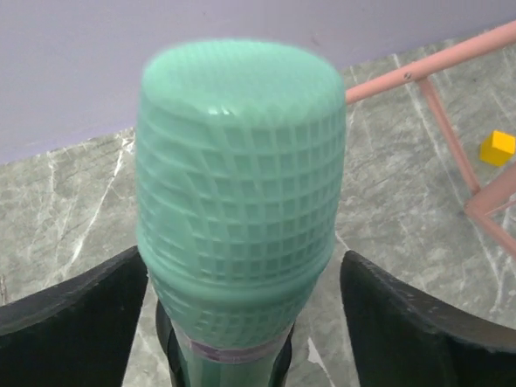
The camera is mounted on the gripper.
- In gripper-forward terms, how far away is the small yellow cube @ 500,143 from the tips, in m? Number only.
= 0.236
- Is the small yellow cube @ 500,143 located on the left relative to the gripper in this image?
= no
